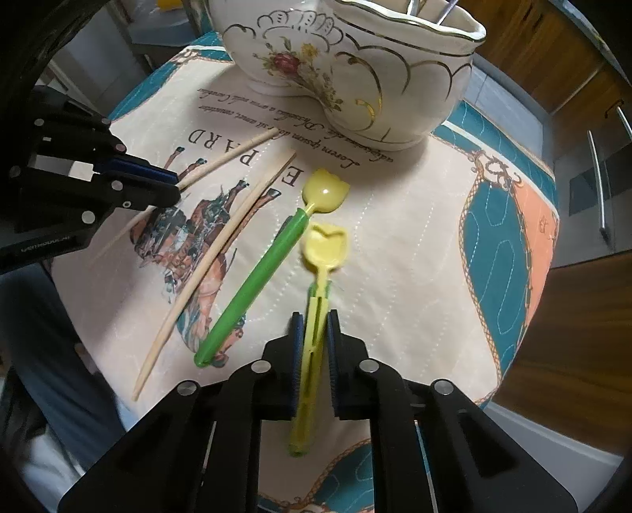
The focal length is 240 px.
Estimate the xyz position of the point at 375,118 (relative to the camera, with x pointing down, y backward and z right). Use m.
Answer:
(-0.073, -0.107, 0.030)

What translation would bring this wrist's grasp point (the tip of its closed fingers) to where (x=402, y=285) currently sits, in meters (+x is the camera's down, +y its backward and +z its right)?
(-0.022, -0.003, 0.048)

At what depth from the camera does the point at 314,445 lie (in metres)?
0.115

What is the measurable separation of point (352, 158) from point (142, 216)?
0.149m

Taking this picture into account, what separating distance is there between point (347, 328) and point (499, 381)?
0.404 feet

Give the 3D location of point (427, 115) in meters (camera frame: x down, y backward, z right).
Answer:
(-0.074, -0.099, 0.057)

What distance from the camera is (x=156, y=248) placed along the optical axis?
13.3 cm

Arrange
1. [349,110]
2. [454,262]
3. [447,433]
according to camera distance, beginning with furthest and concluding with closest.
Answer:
[454,262] → [349,110] → [447,433]

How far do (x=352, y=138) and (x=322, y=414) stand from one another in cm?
17.1

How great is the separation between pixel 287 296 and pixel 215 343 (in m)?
0.049

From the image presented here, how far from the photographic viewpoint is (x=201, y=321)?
0.416 feet

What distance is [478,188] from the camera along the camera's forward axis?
5.59 inches

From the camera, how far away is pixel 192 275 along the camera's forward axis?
0.130 meters

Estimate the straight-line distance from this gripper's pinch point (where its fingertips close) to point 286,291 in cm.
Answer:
2.6

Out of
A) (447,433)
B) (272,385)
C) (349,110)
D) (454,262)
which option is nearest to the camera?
(447,433)

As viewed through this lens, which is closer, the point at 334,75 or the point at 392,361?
the point at 334,75

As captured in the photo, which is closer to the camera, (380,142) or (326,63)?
(326,63)

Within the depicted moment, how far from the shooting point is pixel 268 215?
0.451 feet

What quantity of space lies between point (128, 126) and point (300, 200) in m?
0.191

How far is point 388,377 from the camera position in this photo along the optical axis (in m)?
0.072

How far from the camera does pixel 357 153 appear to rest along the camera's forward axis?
14.5cm

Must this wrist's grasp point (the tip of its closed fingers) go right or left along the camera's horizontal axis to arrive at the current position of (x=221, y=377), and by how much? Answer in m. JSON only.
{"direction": "left", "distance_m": 0.056}

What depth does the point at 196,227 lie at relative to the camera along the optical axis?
0.136m

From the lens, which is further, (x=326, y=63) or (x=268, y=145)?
(x=268, y=145)

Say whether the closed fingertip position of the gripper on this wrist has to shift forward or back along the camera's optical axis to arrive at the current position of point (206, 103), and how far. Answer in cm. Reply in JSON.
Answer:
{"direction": "forward", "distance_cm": 2.3}

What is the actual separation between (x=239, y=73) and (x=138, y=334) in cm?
21.9

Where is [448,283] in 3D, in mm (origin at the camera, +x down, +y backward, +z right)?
(14, -132, 80)
